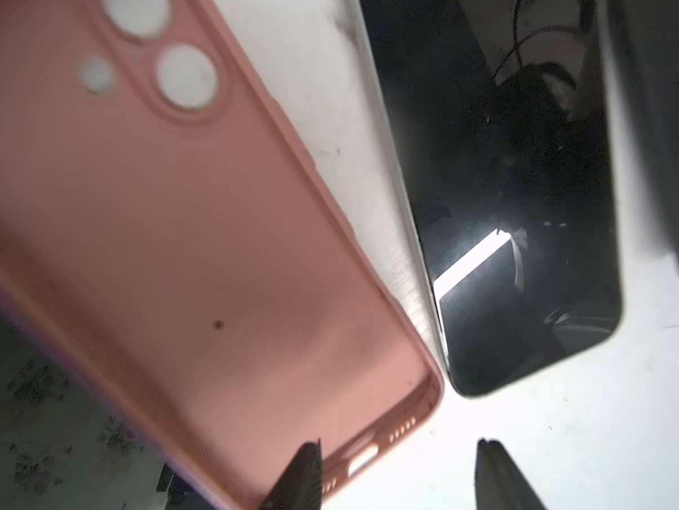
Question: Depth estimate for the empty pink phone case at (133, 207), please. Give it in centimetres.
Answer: Roughly 10.9 centimetres

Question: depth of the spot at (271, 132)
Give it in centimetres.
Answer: Roughly 10.9 centimetres

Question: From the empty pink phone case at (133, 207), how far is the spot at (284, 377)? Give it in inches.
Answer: Roughly 2.4 inches

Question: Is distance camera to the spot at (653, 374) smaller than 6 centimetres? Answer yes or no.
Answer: No

